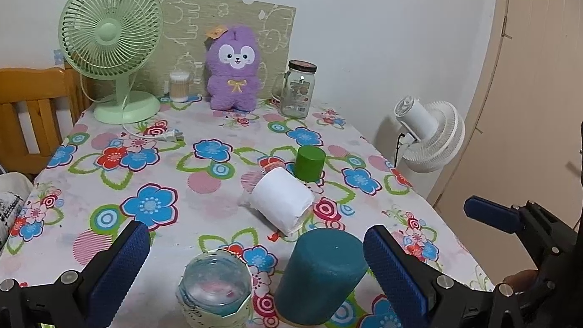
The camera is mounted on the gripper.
**Question:** Turn the photo upside down with a half-turn. Is the green desk fan @ column 112, row 46 then to the right or left of the teal cup @ column 317, row 277?
**Answer:** right

**Question:** In a photo editor, should I drag the small green cup @ column 310, row 163 right or left to bring it horizontally closer to the white floor fan @ column 431, row 135?
**Answer:** right

**Question:** If the gripper ignored the item closer to the image's top edge, which of the white floor fan @ column 431, row 135 or the white cup @ column 282, row 200 would it pick?
**Answer:** the white cup

**Question:** In a depth map coloured red for near and blue for far, would the teal cup @ column 317, row 277 be bluer than the small green cup @ column 310, row 163?
**Answer:** no

**Question:** Panning which way, left or right, would be a mistake if you want the cotton-swab tub @ column 179, row 86 centred in the shot?
**Answer:** right

**Question:** If a vertical line is drawn on the image halfway between the green desk fan @ column 112, row 46 and the white cup @ column 282, row 200, is the white cup @ column 282, row 200 to its right or left?
**Answer:** right

